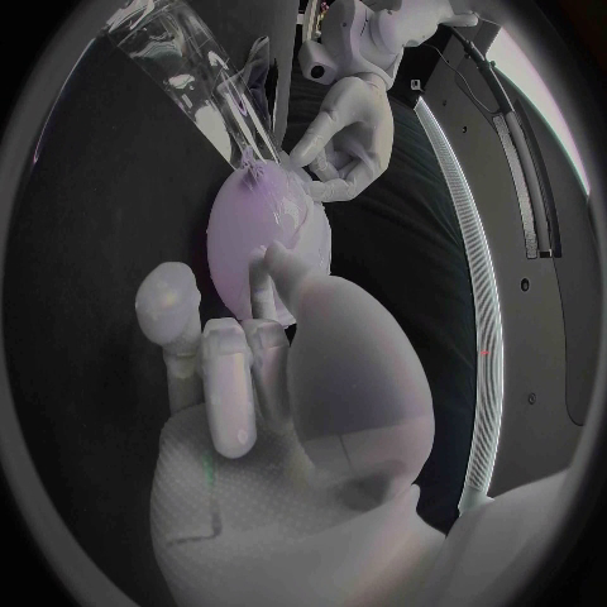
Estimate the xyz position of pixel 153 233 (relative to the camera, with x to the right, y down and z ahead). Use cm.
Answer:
(-11.0, -4.2, 9.7)

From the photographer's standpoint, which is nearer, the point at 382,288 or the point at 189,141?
the point at 189,141

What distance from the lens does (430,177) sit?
1.173m

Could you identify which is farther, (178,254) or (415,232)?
(415,232)

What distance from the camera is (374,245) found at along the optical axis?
34.71 inches

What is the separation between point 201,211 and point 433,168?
82.97 inches

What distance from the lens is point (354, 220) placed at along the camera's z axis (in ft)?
2.952

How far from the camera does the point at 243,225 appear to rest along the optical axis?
13.3 centimetres

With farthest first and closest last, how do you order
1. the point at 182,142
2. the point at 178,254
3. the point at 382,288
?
the point at 382,288, the point at 178,254, the point at 182,142

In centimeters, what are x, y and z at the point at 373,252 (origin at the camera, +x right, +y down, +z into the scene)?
(40.9, -22.4, 87.2)

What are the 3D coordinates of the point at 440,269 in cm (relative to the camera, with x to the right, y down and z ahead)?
(98.0, -18.4, 93.5)

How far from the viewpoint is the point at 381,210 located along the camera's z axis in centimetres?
94.6

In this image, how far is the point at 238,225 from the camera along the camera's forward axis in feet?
0.440

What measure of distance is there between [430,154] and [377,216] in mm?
1417

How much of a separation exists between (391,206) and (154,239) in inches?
48.29

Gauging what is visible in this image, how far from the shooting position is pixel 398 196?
3.305ft

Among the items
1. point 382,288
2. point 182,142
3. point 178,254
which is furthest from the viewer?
point 382,288

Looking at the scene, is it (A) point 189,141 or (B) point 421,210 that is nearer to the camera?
(A) point 189,141

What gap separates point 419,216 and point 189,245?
4.530ft

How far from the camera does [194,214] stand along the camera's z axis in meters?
0.145

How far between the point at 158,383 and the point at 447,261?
1.517 meters

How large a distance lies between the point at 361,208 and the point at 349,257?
299mm

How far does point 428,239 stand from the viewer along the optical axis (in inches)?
38.18
